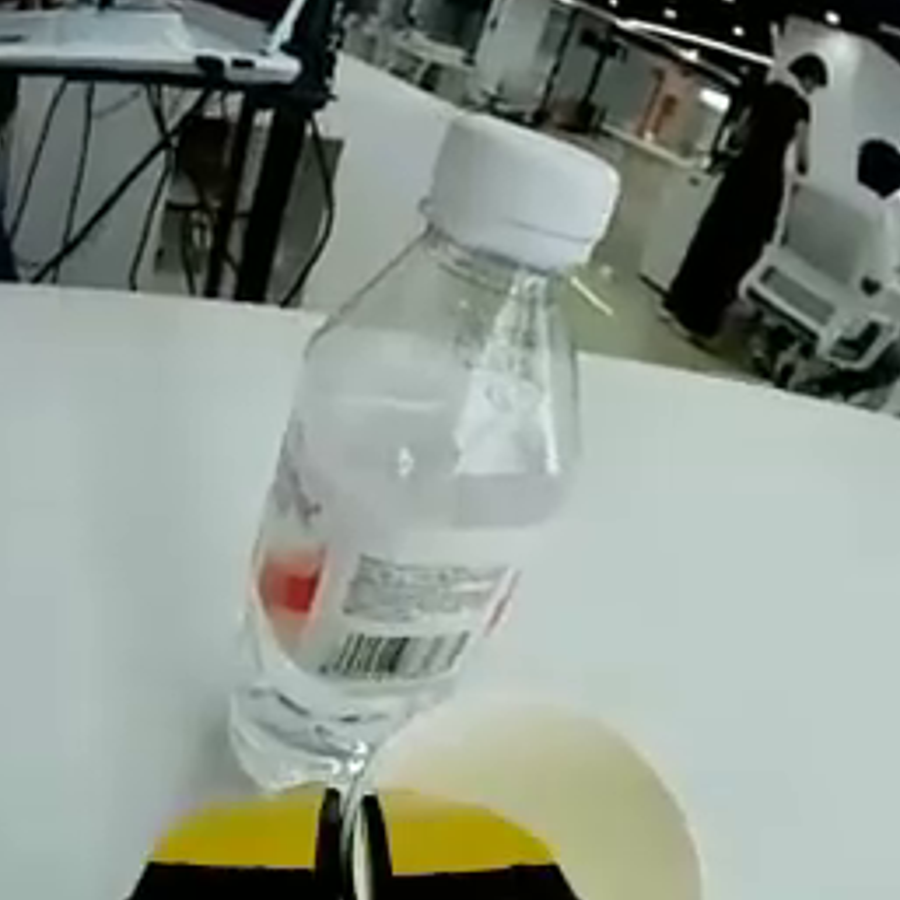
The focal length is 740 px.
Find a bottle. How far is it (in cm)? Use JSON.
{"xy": [425, 467], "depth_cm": 13.6}
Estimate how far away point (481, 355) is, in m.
0.132
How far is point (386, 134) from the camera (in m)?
1.744
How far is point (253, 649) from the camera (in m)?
0.179
